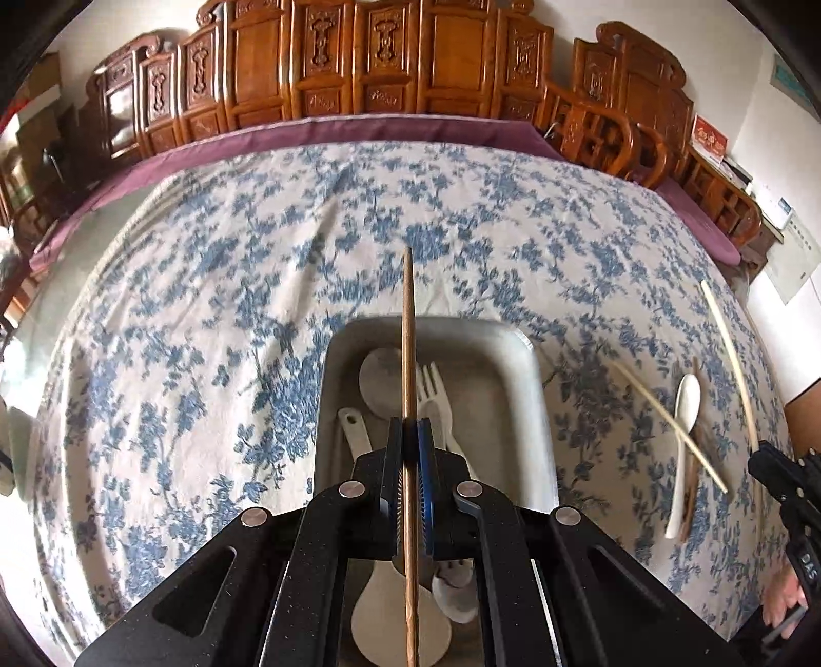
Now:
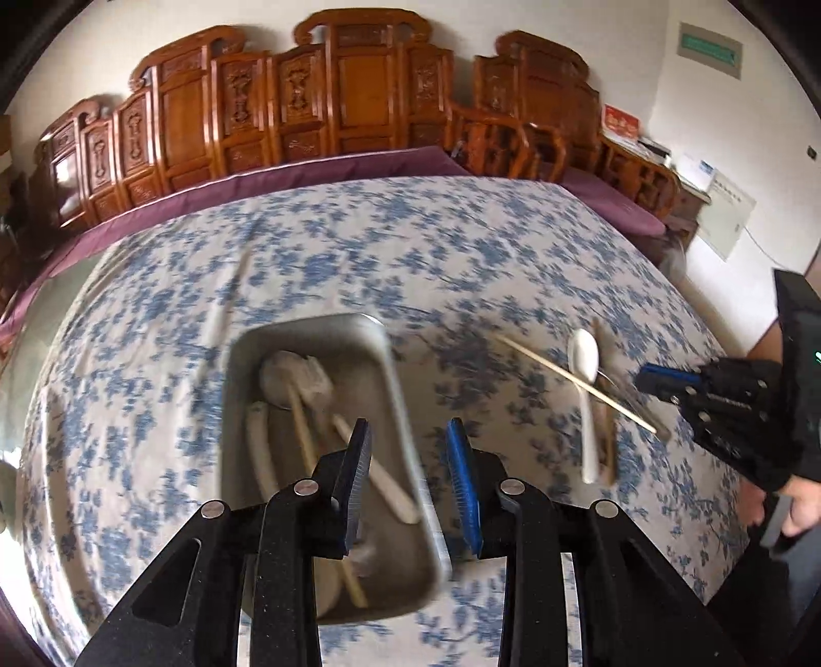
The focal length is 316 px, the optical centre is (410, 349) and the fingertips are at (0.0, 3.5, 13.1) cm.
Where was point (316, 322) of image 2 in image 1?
[447, 323]
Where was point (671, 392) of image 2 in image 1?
[780, 481]
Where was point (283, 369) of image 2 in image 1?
[391, 371]
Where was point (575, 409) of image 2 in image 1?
[672, 459]
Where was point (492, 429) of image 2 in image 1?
[602, 473]
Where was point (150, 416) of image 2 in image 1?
[198, 401]
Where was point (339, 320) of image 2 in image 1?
[476, 326]
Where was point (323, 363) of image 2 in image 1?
[440, 371]
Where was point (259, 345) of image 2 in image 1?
[367, 337]
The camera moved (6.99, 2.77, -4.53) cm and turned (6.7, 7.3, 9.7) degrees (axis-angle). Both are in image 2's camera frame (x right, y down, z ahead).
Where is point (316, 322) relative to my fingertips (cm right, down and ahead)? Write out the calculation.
Match in image 1: (447, 323)
Lens distortion: small
Without the rotation = (447, 323) rotated by (-6.7, -7.3, -9.7) degrees = (405, 358)
Parallax in x = 405 − 316 = 89 px
Pixels from centre = 405 − 410 = -5 px
Depth = (focal length × move right − pixels from centre × move ahead) ÷ parallax = (316 × 6.99 − (-5) × (-4.53)) ÷ 89 = (2208.84 − 22.65) ÷ 89 = 2186.19 ÷ 89 = 24.6 cm
Right of the camera ≈ -7.5 cm
Down from the camera ≈ -2.2 cm
From the fingertips = (right, down, depth) − fingertips = (-7.5, -2.2, 24.6) − (0.0, 3.5, 13.1) = (-7.5, -5.7, 11.5) cm
Between the fingers? no
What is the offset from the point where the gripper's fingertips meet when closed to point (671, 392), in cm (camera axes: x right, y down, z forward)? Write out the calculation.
Match in image 1: (780, 481)
Lens distortion: too large to triangulate
Depth ≈ 16.2 cm
Right of the camera ≈ 18.2 cm
Down from the camera ≈ 3.0 cm
From the fingertips = (right, down, depth) − fingertips = (18.2, 3.0, 16.2) − (0.0, 3.5, 13.1) = (18.2, -0.5, 3.1) cm
Between the fingers? no
